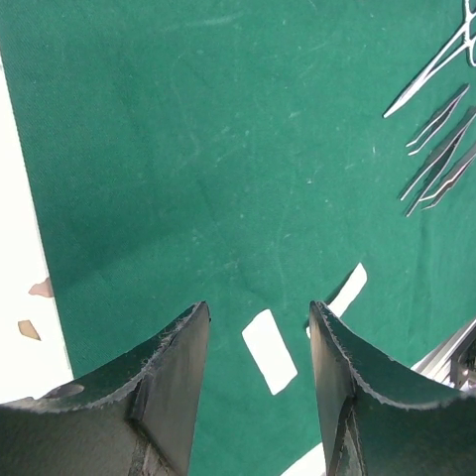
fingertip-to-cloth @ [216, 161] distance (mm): 84
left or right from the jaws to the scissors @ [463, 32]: right
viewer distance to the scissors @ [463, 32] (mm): 323
